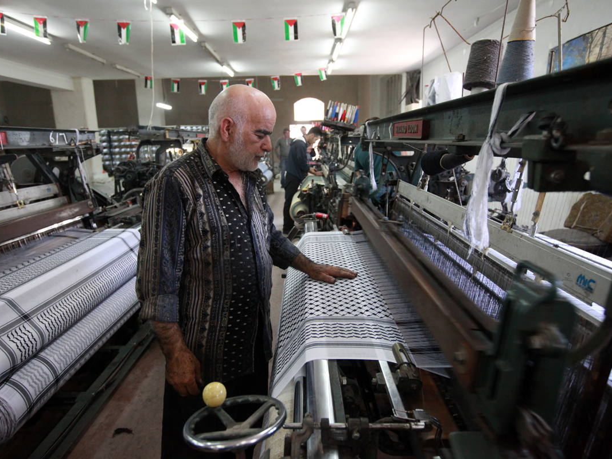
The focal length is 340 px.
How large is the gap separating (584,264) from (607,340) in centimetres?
45

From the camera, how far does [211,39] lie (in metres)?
7.89

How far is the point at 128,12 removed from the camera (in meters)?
6.10

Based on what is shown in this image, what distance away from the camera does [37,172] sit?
371 cm

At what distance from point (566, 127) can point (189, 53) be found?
10040mm

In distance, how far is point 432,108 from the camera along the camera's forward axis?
1458mm

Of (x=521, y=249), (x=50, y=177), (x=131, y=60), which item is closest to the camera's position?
(x=521, y=249)

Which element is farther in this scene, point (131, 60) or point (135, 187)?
point (131, 60)

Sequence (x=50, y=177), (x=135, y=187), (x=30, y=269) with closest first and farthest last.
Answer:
(x=30, y=269)
(x=50, y=177)
(x=135, y=187)

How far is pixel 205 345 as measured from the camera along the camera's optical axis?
144 cm

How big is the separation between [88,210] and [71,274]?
5.08ft

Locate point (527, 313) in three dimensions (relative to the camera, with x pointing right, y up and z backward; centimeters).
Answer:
(38, -14, -59)

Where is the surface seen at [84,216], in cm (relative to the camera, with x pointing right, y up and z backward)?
(-243, 14, -373)

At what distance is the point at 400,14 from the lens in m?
6.39

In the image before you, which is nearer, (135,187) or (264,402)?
(264,402)

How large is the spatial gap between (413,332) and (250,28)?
24.8 ft

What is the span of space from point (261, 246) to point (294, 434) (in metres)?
0.82

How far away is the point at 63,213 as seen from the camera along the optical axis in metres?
3.32

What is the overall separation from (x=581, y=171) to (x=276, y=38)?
8.48 meters

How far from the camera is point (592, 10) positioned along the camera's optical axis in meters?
4.03

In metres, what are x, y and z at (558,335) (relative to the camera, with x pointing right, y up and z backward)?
(0.43, -0.18, -0.60)

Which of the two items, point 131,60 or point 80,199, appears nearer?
point 80,199

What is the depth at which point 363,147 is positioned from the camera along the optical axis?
2795 millimetres
